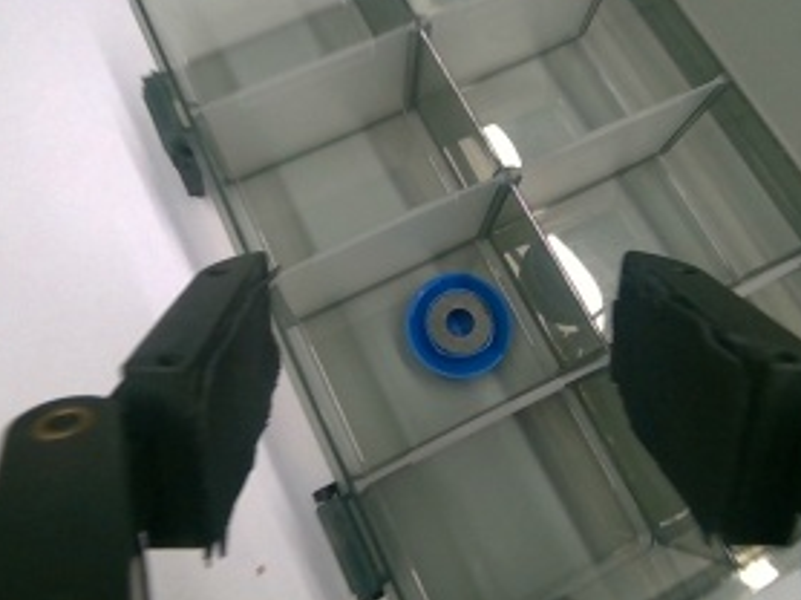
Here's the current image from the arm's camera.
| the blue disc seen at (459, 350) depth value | 17.3 centimetres. |
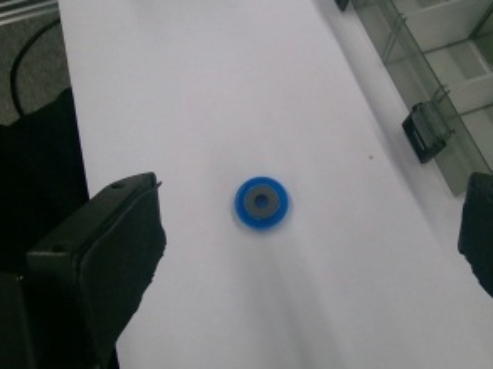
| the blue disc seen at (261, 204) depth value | 20.0 centimetres. |
